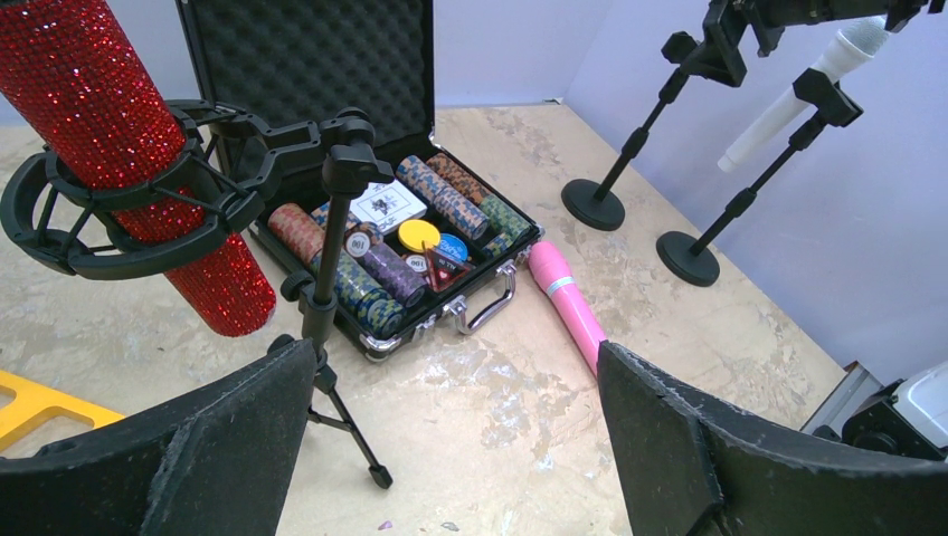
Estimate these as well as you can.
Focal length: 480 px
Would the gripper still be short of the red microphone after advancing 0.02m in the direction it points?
Yes.
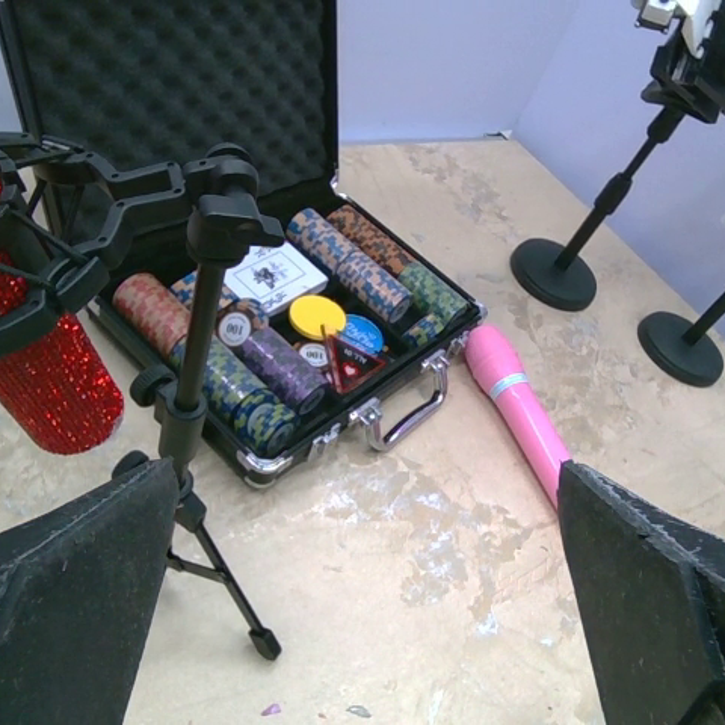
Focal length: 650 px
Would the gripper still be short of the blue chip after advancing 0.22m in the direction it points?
Yes.
